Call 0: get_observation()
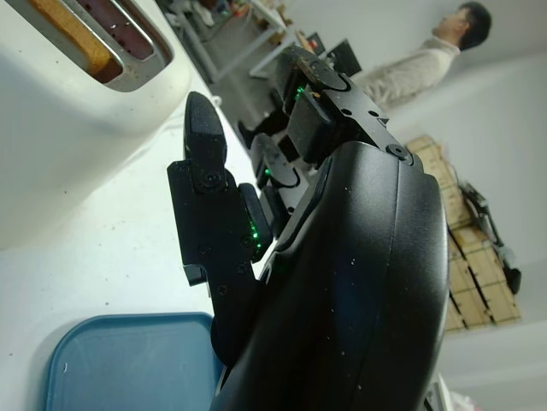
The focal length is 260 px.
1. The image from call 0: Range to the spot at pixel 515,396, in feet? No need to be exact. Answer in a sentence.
The camera's distance to the spot at pixel 515,396 comes out to 9 feet.
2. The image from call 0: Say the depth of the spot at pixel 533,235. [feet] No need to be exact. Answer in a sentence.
The depth at the spot at pixel 533,235 is 8 feet.
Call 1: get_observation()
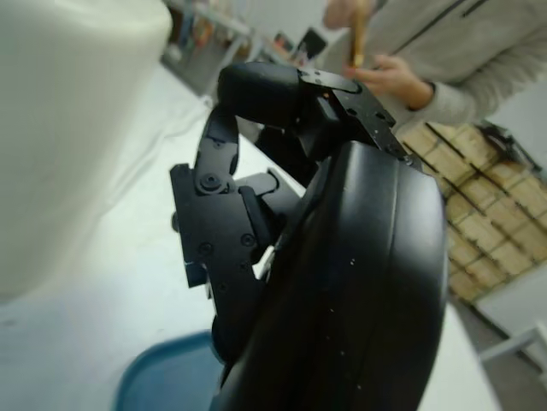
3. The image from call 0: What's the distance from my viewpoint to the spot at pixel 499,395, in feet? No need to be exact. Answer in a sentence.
The spot at pixel 499,395 has a depth from the camera of 9 feet.
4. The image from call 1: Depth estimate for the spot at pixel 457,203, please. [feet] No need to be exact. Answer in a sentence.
The depth of the spot at pixel 457,203 is 9 feet.
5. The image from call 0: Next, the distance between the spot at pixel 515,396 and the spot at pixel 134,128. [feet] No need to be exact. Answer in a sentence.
The spot at pixel 515,396 and the spot at pixel 134,128 are 14 feet apart.
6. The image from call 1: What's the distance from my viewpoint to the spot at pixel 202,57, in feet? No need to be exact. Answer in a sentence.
Looking through the camera, the spot at pixel 202,57 is about 9 feet away.
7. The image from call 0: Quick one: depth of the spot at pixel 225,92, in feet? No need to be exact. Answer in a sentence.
The spot at pixel 225,92 sits 8 feet from the camera.
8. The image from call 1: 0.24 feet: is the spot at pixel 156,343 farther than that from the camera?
Yep
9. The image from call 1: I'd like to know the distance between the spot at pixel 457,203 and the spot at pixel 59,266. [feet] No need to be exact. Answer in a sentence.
distance from the spot at pixel 457,203 to the spot at pixel 59,266 is roughly 11 feet
